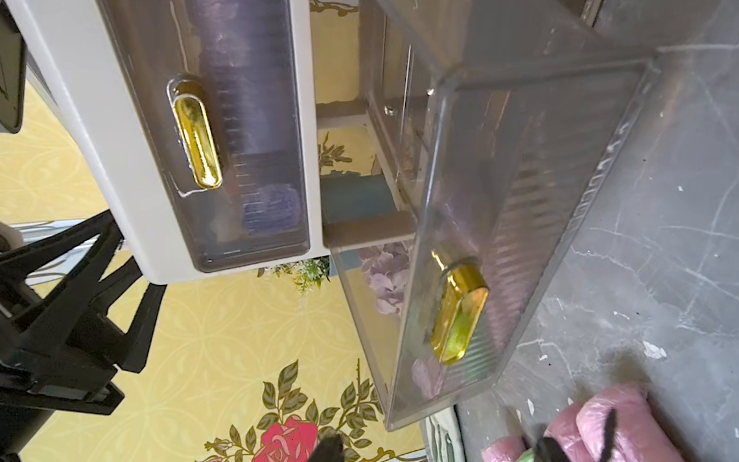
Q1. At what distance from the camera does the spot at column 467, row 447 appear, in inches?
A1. The depth is 21 inches.

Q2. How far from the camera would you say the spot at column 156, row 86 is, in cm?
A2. Approximately 20 centimetres.

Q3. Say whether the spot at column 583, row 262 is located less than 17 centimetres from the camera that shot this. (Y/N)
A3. N

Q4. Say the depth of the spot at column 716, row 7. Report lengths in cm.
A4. Around 16 centimetres.

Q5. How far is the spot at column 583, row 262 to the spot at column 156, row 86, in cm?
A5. 25 centimetres

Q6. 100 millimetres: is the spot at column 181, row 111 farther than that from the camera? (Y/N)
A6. Y

